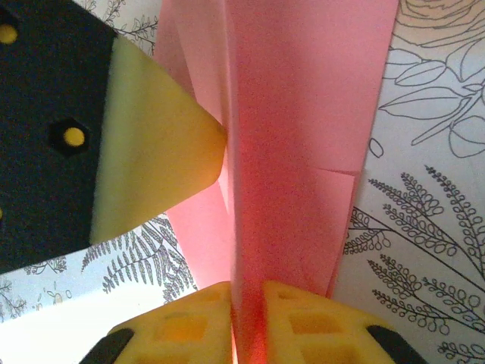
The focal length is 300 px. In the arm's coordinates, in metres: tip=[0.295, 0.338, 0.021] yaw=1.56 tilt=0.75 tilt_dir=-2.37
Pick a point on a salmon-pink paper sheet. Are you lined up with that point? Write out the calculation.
Salmon-pink paper sheet: pixel (286, 72)
Going straight down, the gripper lands at: (248, 294)
Offset right in the image: about 0.015 m
Offset up in the image: about 0.068 m
Image right, in the arm's axes = (cos(yaw), sin(yaw)) = (cos(1.56), sin(1.56)) = (0.011, 1.000)
Image up, in the arm's axes = (-sin(yaw), cos(yaw)) = (-1.000, 0.011)
Move = offset right * image right + offset up * image up = 0.015 * (0.011, 1.000) + 0.068 * (-1.000, 0.011) = (-0.068, 0.016) m
Target = tip + move = (0.295, 0.338) + (-0.068, 0.016) = (0.227, 0.354) m
Length of the move = sqrt((-0.068)^2 + 0.016^2) = 0.070 m
Lined up (within 0.02 m)? 0.070 >= 0.02, so no
